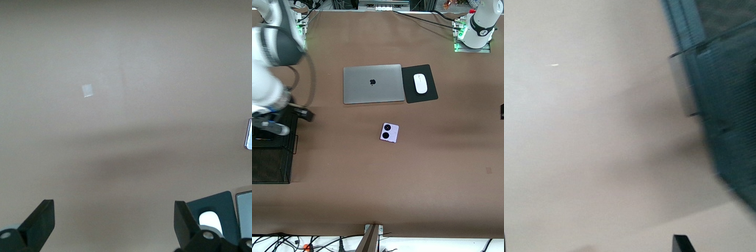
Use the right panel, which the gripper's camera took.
Please report the left/right offset of the rack near (754, 108) from the gripper.
Answer:
About 157 millimetres right, I think.
Does the TCP fall short of the rack near (754, 108) after 200 millimetres along its heading? True or false?
Answer:
false
Wrist camera view: which way, up or down, to aim the gripper at the rack near (754, 108)?
Answer:
Up, in its own frame.
